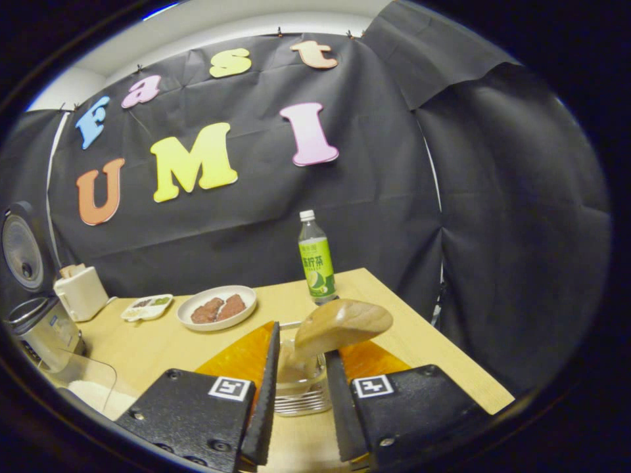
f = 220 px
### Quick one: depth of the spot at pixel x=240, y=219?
68.6 cm

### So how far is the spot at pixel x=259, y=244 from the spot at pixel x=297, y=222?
15.5 cm

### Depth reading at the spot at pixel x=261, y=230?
70.2 cm

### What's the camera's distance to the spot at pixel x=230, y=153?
66.7 cm

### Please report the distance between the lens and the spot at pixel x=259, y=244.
70.5 cm

